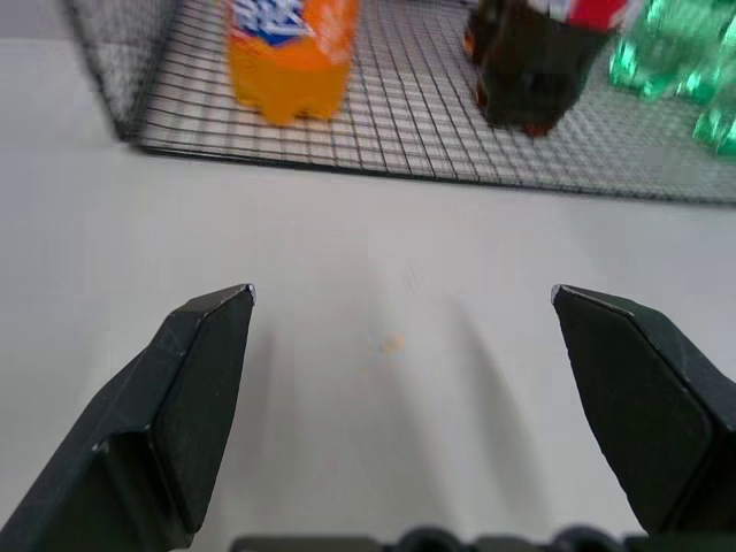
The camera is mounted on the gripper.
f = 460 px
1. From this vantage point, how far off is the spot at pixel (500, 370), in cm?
About 16.5 centimeters.
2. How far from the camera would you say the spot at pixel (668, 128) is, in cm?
The depth is 33.4 centimeters.
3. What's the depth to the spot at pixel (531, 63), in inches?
Estimated at 9.5 inches.
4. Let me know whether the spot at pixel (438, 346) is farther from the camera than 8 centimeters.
Yes
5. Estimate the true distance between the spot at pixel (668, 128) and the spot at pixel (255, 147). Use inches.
Approximately 12.0 inches.
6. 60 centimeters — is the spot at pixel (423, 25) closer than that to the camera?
Yes
